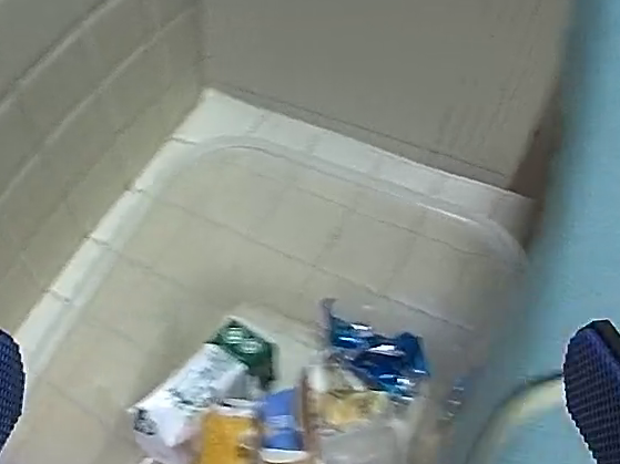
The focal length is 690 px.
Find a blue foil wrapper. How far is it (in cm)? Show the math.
Position in the image: (390, 362)
Endpoints: (327, 334), (429, 375)
Size in pixels = sqrt((429 - 327)^2 + (375 - 334)^2) = 110 px
Real size: about 7.9 cm
Depth = focal length * real size / size in pixels = 690 * 7.9 / 110 = 49.6 cm
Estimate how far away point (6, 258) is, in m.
0.466
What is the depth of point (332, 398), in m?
0.449
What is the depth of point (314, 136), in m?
0.641
